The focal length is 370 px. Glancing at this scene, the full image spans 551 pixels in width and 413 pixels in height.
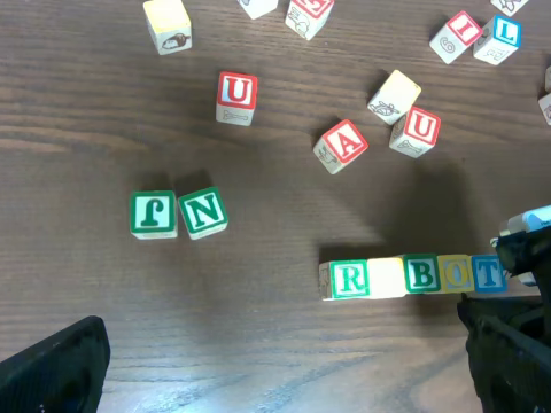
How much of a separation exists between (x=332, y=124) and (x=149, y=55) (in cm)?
16.9

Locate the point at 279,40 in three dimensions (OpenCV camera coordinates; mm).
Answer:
(4, -154, 346)

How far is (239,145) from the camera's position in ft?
1.04

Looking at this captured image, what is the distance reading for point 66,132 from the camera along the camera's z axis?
0.973 feet

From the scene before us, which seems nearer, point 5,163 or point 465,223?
point 5,163

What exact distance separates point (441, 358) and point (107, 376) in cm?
26.1

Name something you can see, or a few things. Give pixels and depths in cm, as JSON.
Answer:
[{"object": "pale cube", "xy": [385, 279], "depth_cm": 28.0}]

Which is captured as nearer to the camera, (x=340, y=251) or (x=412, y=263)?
(x=412, y=263)

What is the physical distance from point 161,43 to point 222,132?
0.288 feet

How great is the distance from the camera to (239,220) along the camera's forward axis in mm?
304

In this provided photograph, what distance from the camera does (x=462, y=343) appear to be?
0.31m

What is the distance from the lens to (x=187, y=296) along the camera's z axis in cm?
28.5

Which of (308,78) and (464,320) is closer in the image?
(464,320)

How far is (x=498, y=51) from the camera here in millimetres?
364

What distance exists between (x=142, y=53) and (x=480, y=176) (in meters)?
0.33

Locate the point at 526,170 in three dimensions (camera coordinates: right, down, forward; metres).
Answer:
(0.250, -0.036, 0.362)

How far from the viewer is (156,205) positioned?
0.871 feet

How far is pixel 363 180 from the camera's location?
330 mm
